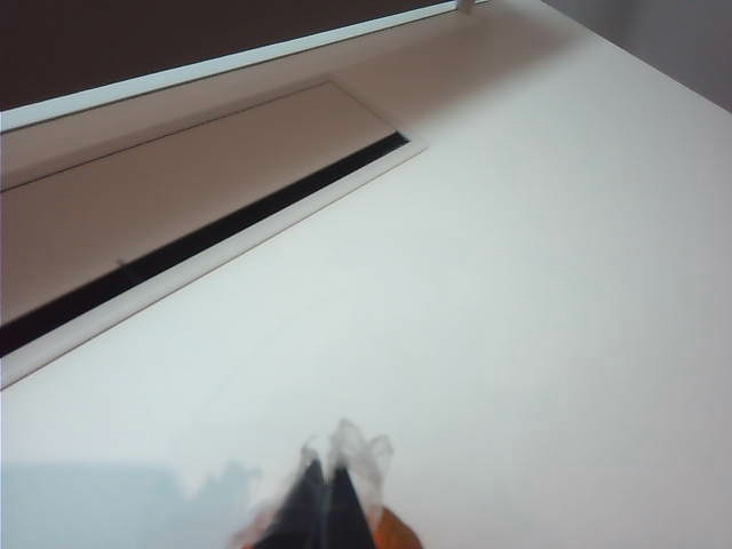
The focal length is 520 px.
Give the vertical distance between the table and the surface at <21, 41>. It's 2.2 in up.
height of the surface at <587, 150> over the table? It's 0.0 in up.
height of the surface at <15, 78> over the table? It's 1.4 in up.
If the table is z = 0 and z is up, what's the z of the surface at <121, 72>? Its height is 1.0 in.
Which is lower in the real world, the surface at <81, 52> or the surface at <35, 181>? It's the surface at <35, 181>.
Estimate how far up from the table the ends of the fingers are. The drop is 5.2 in.
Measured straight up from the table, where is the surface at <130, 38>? It's 1.8 in up.
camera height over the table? It's 8.9 in up.
